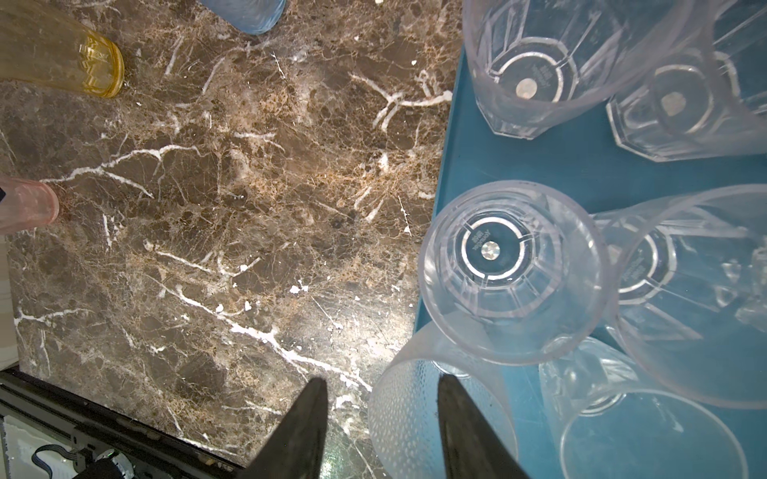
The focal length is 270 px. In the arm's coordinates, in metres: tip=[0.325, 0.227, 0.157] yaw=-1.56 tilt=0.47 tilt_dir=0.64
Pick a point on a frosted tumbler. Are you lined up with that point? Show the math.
Frosted tumbler: at (403, 423)
Spot straight below the gripper: (430, 284)
Offset right in the image ~ -0.003 m
Offset up in the image ~ -0.049 m
Image right, in the arm's axes = (cos(yaw), sin(yaw)) = (cos(-1.56), sin(-1.56)) = (0.011, -1.000)
Image up, in the arm's axes = (-sin(yaw), cos(yaw)) = (1.000, 0.011)
Move = offset right * image right + offset up * image up = -0.003 * (0.011, -1.000) + (-0.049) * (1.000, 0.011) = (-0.049, 0.002) m
New position = tip + move = (0.325, 0.227) + (-0.049, 0.002) = (0.276, 0.229) m
Length of the move = sqrt((-0.049)**2 + 0.002**2) = 0.049 m
Lined up (within 0.02 m)? 0.049 >= 0.02, so no
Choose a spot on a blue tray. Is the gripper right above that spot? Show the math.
Blue tray: at (573, 158)
Spot straight below the gripper: (430, 284)
Offset right in the image ~ 0.099 m
Offset up in the image ~ 0.096 m
Image right, in the arm's axes = (cos(yaw), sin(yaw)) = (cos(-1.56), sin(-1.56)) = (0.011, -1.000)
Image up, in the arm's axes = (-sin(yaw), cos(yaw)) = (1.000, 0.011)
Move = offset right * image right + offset up * image up = 0.099 * (0.011, -1.000) + 0.096 * (1.000, 0.011) = (0.097, -0.098) m
New position = tip + move = (0.325, 0.227) + (0.097, -0.098) = (0.422, 0.129) m
Length of the move = sqrt(0.097**2 + (-0.098)**2) = 0.138 m
Lined up (within 0.02 m)? 0.138 >= 0.02, so no
